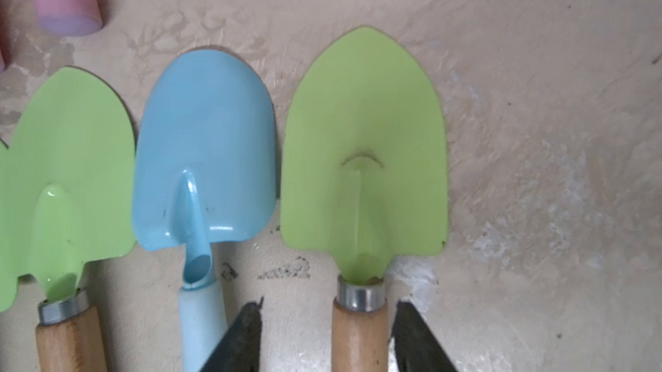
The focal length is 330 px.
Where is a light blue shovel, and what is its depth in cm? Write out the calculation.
Location: (203, 183)
Edges: (132, 212), (266, 224)
Apparent size = √((266 - 132)² + (224 - 212)²) = 135 px
True size ≈ 6.1 cm
Distance from the camera = focal length · true size / apparent size = 330 · 6.1 / 135 = 14.9 cm
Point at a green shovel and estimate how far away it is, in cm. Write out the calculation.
Location: (365, 171)
Edges: (281, 231), (447, 231)
Apparent size = 447 - 281 = 166 px
True size ≈ 7.3 cm
Distance from the camera = focal length · true size / apparent size = 330 · 7.3 / 166 = 14.5 cm
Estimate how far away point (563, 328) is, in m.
0.139
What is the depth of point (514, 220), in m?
0.145
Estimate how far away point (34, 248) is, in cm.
15.6
